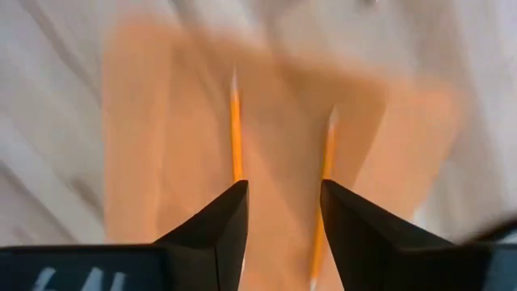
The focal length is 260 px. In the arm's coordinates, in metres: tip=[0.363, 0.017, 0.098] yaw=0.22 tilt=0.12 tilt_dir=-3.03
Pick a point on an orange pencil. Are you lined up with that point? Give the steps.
Orange pencil: at (333, 120)
Going straight down, the gripper lands at: (292, 126)
Gap right in the picture ≈ 0.030 m
Gap up in the picture ≈ 0.006 m
Picture right, in the arm's axes = (cos(yaw), sin(yaw)) = (cos(0.22), sin(0.22)) = (0.976, 0.218)
Picture up, in the arm's axes = (-sin(yaw), cos(yaw)) = (-0.218, 0.976)
Move = gap right × picture right + gap up × picture up = 0.030 × (0.976, 0.218) + 0.006 × (-0.218, 0.976) = (0.028, 0.012) m
Target = tip + move = (0.363, 0.017) + (0.028, 0.012) = (0.391, 0.029) m
Distance to move = √(0.028² + 0.012²) = 0.030 m
Lined up (within 0.02 m)? 0.030 ≥ 0.02, so no
